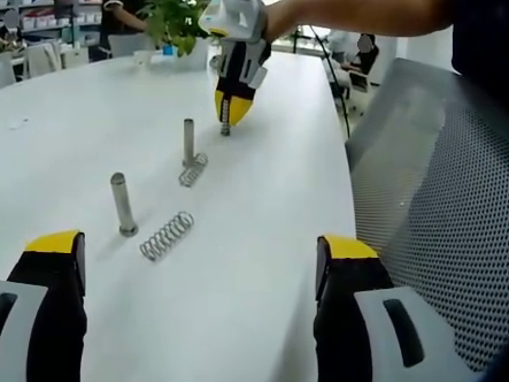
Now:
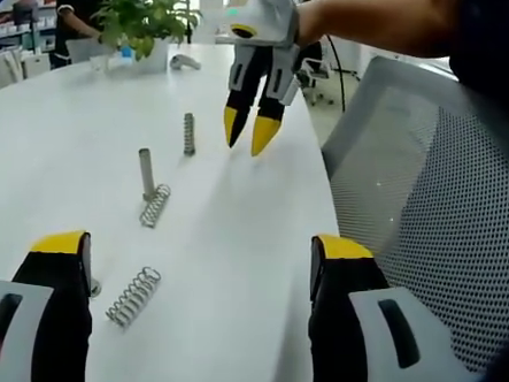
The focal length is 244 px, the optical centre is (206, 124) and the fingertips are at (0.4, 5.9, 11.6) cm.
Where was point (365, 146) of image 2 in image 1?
[384, 147]
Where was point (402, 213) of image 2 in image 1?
[411, 209]
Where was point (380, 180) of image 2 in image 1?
[396, 178]
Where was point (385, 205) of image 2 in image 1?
[399, 202]
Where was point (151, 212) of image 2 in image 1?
[188, 175]
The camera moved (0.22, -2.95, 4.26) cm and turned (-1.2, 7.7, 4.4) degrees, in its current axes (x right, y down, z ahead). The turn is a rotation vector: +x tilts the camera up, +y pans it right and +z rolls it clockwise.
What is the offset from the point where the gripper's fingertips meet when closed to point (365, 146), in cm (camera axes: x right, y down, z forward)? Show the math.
In image 1: (384, 147)
Lens distortion: too large to triangulate
Estimated depth ≈ 27.7 cm
Right of the camera ≈ 21.5 cm
Down from the camera ≈ 3.0 cm
From the fingertips = (right, down, depth) − fingertips = (21.5, 3.0, 27.7) − (0.4, 5.9, 11.6) = (21.1, -2.9, 16.1) cm
Would closing now pinch that exact spot? no
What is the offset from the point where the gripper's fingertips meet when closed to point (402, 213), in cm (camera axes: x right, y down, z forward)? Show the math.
In image 1: (411, 209)
Lens distortion: too large to triangulate
Estimated depth ≈ 17.1 cm
Right of the camera ≈ 19.5 cm
Down from the camera ≈ 8.8 cm
From the fingertips = (right, down, depth) − fingertips = (19.5, 8.8, 17.1) − (0.4, 5.9, 11.6) = (19.1, 2.9, 5.5) cm
Would closing now pinch that exact spot? no
